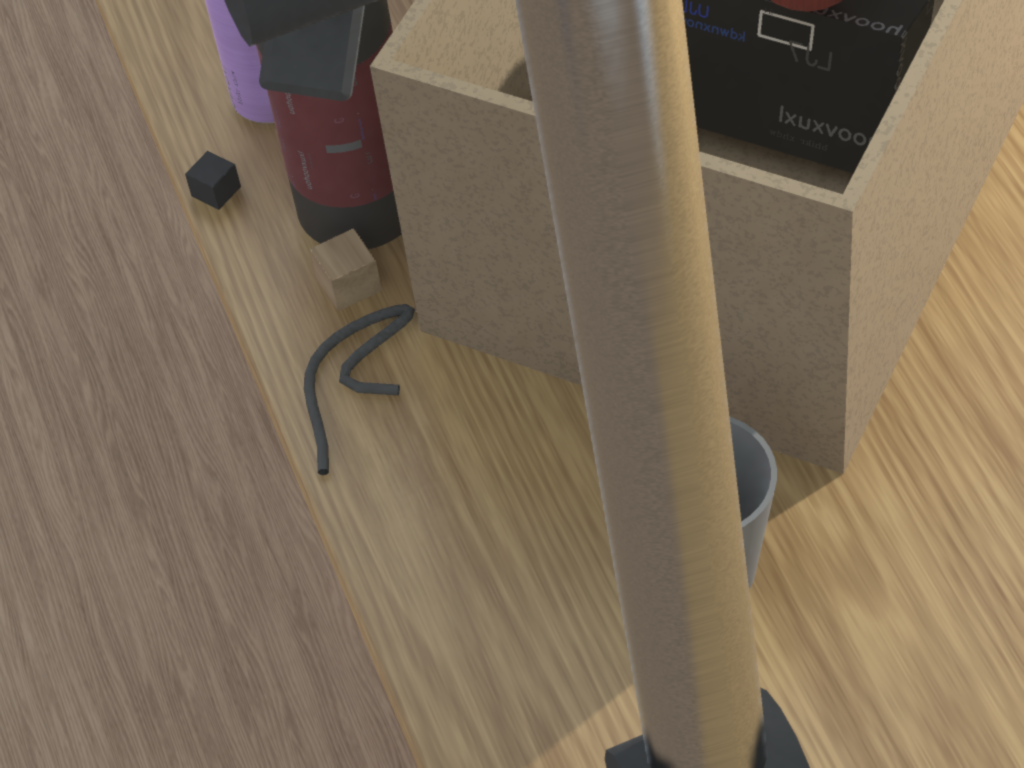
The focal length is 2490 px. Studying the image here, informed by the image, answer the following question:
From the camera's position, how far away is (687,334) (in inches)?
31.85

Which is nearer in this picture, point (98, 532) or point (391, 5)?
point (391, 5)

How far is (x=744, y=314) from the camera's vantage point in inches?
50.28

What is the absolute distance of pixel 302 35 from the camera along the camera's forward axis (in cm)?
105.9

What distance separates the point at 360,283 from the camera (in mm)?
1439

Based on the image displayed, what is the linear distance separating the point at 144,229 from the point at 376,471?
3.717 feet

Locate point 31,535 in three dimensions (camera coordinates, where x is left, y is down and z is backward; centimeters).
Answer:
(43.5, 13.7, -224.8)

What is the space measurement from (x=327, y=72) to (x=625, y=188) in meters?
0.33

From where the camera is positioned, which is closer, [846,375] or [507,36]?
[846,375]

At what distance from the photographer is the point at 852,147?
4.733ft

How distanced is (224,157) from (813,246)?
0.46 meters

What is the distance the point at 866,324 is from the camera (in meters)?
1.28

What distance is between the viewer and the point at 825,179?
57.93 inches

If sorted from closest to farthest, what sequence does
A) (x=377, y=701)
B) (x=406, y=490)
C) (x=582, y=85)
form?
1. (x=582, y=85)
2. (x=406, y=490)
3. (x=377, y=701)

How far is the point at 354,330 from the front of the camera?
56.42 inches

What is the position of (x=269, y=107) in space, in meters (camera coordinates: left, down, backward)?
(0.149, -0.170, -1.524)

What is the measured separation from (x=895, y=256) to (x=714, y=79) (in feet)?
0.70
